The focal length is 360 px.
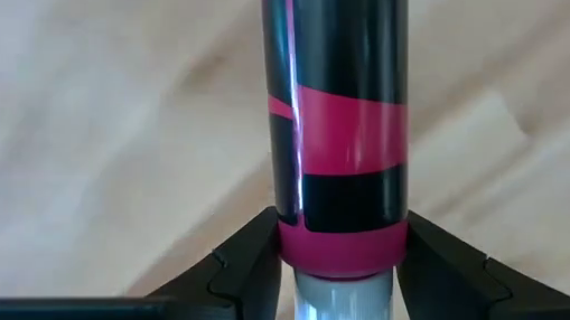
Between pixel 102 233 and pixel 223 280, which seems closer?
pixel 223 280

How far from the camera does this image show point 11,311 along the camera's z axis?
0.119 ft

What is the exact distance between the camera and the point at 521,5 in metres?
0.12

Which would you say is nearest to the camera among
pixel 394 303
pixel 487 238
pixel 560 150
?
pixel 560 150

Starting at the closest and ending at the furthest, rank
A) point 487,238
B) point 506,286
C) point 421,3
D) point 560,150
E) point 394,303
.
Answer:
point 506,286, point 421,3, point 560,150, point 487,238, point 394,303

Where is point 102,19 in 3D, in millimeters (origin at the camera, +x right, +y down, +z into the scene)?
(-58, -45, 119)

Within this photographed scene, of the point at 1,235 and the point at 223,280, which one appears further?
the point at 1,235

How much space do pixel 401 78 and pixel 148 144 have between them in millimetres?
102

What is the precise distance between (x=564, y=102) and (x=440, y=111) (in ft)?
0.18

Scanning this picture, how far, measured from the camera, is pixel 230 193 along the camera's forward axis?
0.513 ft

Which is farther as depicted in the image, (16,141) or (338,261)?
(16,141)

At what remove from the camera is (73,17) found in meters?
0.12

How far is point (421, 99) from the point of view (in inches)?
5.55

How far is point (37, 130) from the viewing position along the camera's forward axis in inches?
5.36

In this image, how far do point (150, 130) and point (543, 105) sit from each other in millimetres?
160

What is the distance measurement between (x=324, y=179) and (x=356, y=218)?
0.43 inches

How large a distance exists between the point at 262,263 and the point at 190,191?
0.286ft

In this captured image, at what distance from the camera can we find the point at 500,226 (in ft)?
0.59

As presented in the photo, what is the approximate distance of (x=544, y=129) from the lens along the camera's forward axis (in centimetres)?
15.2

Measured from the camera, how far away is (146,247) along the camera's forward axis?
0.553ft

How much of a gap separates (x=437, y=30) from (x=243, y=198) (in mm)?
101

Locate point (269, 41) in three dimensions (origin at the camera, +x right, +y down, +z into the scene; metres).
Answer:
(-0.003, -0.026, 0.081)

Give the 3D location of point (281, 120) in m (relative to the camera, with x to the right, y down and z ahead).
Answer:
(-0.001, -0.009, 0.081)
